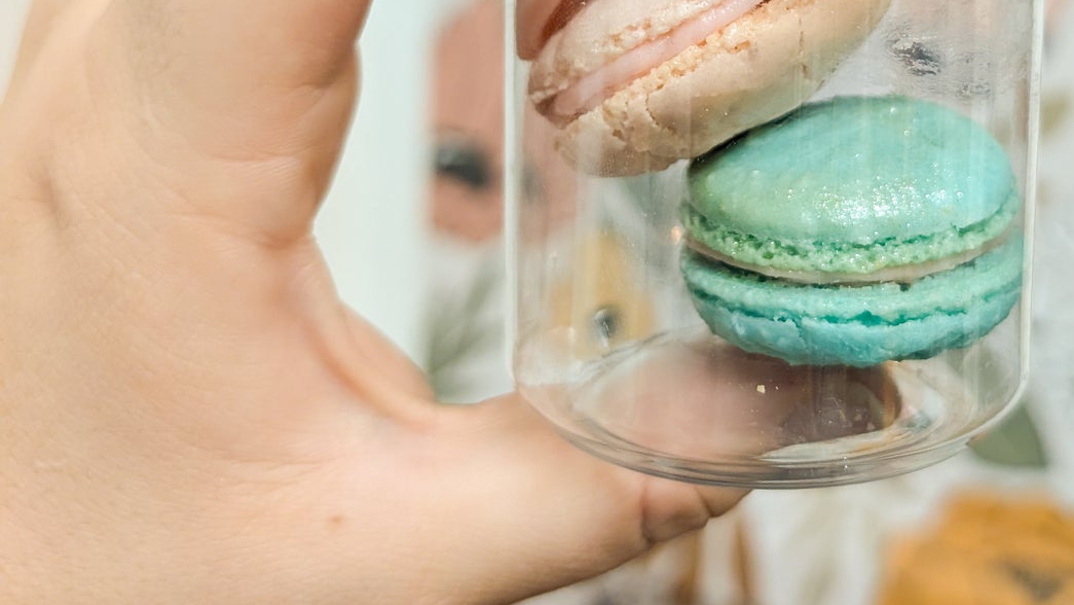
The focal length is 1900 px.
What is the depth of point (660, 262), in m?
0.262
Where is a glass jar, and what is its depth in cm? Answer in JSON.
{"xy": [772, 99], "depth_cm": 23.6}
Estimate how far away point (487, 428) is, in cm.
27.2
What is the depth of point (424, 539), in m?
0.260
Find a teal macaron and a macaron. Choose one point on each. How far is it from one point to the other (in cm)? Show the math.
Teal macaron: at (854, 236), depth ≈ 23.2 cm
Macaron: at (687, 41), depth ≈ 23.3 cm
Difference in the image plane ≈ 3.1 cm
Depth difference = 23.3 - 23.2 = 0.1 cm
Distance = √(difference in the image plane² + depth difference²) = √(3.1² + 0.1²) = 3.1 cm
